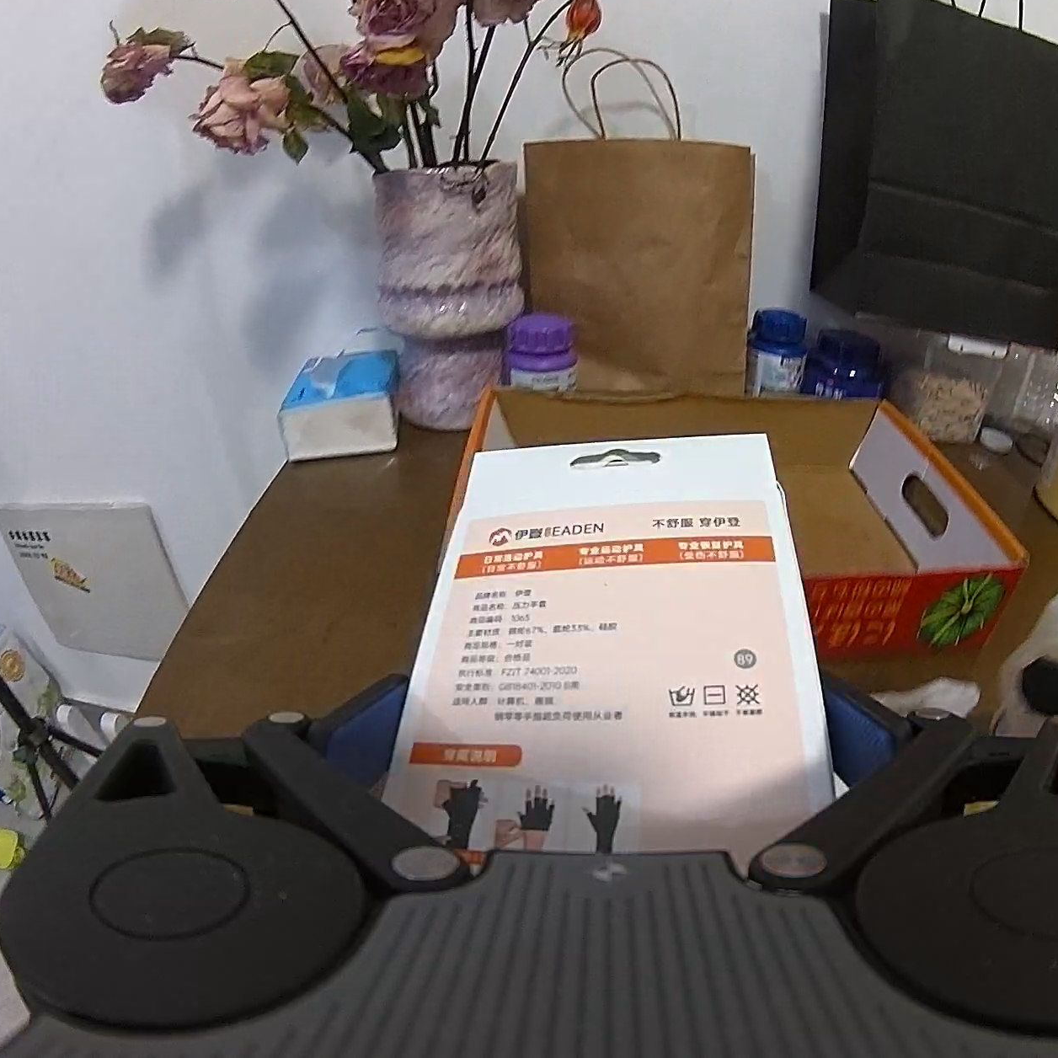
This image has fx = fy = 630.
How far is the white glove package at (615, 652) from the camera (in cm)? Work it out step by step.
True size ≈ 9.0 cm
Endpoints: (416, 652), (815, 652)
Apparent size = 815 - 416 = 399 px
Depth = focal length * true size / apparent size = 630 * 9.0 / 399 = 14.2 cm
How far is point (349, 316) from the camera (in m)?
0.597
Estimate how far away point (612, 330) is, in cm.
54.7
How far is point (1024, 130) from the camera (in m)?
0.396
